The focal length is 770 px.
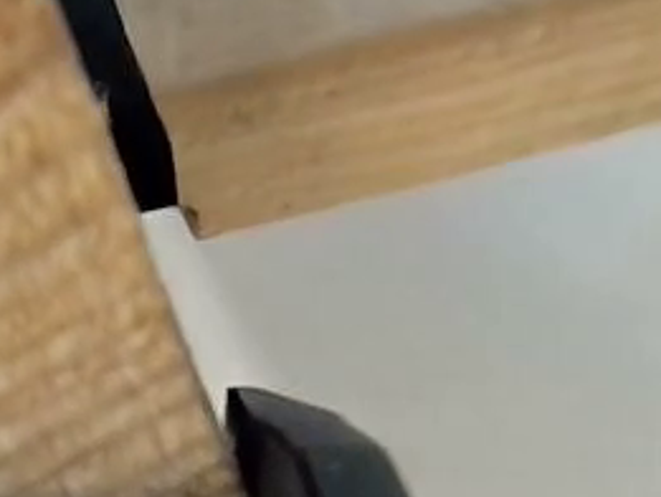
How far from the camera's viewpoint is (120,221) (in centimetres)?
5.7

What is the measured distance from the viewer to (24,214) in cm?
5.3

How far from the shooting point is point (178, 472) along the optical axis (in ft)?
0.229

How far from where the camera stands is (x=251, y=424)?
3.15 inches

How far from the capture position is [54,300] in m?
0.056

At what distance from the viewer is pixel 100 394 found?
61 mm

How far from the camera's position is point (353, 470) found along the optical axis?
0.234ft
